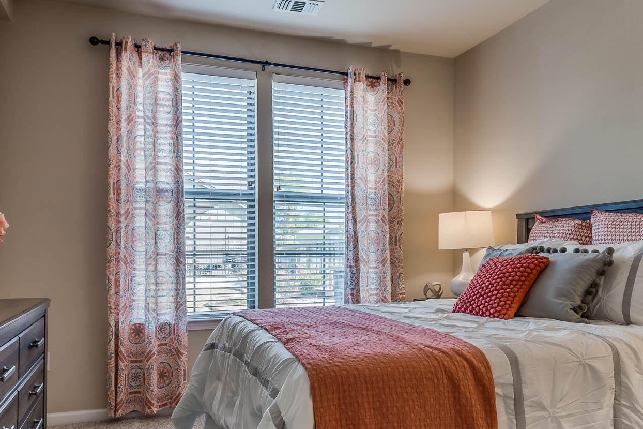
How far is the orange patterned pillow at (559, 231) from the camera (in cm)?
301.8
